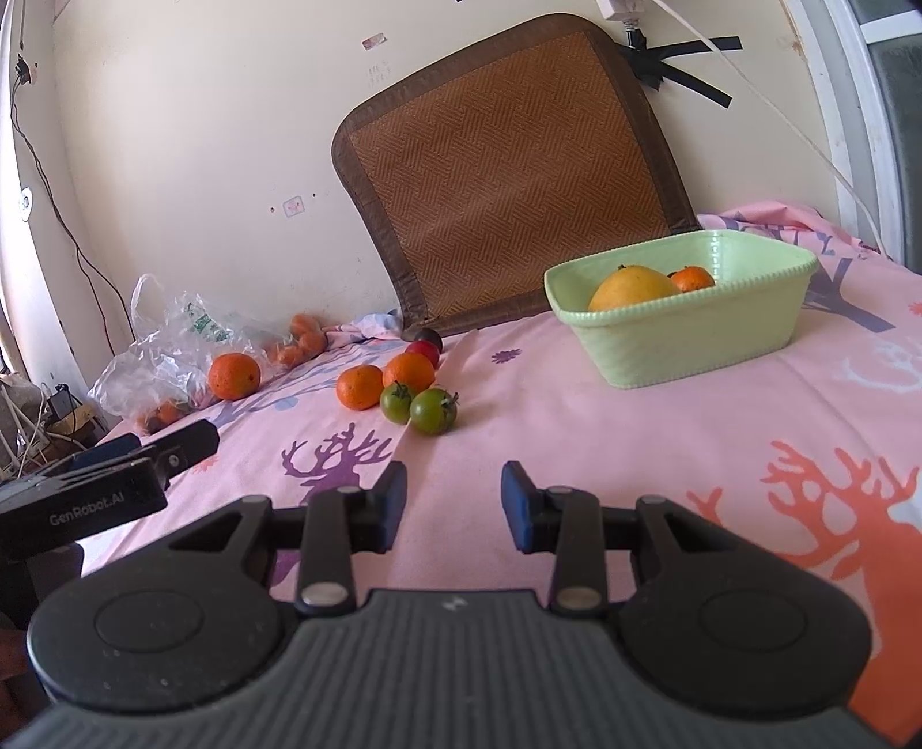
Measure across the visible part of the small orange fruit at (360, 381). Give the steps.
True size ≈ 3.4 cm
Edges: (360, 365), (360, 409)
Size in pixels = 409 − 365 = 44 px
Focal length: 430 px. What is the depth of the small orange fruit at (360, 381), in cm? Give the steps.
Distance = focal length × true size ÷ size in pixels = 430 × 3.4 ÷ 44 = 33.2 cm
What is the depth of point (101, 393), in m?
0.47
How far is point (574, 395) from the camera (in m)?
0.25
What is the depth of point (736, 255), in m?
0.28
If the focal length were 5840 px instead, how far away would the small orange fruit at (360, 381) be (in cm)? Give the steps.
Distance = focal length × true size ÷ size in pixels = 5840 × 3.4 ÷ 44 = 451.3 cm
